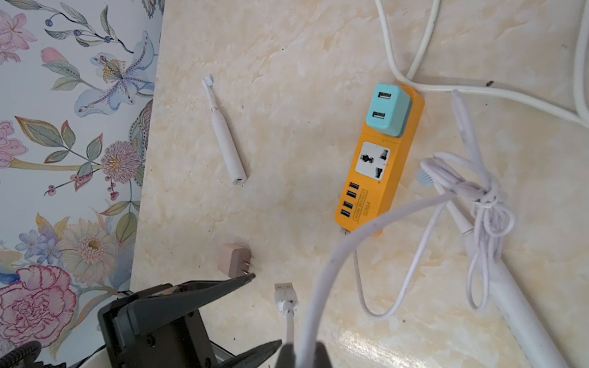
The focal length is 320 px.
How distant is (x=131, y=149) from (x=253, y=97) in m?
0.40

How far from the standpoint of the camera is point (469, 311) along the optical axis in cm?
31.2

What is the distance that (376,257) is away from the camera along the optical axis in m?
0.38

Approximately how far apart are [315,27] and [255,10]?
0.459 feet

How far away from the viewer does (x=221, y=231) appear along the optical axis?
551mm

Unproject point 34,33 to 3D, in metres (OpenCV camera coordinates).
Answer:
(-0.493, -0.266, 0.623)

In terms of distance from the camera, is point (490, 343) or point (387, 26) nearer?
point (490, 343)

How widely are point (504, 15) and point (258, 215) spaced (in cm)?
38.0

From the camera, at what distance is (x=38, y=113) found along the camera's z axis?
63.7cm

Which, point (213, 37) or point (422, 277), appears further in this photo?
point (213, 37)

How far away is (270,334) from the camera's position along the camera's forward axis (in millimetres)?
466

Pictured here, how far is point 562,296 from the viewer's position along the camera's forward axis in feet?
0.89

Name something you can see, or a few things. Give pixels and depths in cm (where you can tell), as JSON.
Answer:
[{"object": "lilac charging cable", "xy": [329, 265]}, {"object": "orange power strip", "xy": [376, 173], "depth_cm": 35.1}, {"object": "teal adapter", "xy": [388, 108], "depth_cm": 30.2}]

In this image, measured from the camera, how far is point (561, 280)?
0.27m

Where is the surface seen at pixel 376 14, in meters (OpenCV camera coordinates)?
(0.103, -0.199, 0.404)

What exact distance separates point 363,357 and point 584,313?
214 millimetres

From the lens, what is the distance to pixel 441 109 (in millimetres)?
344

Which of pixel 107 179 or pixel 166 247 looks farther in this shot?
pixel 107 179
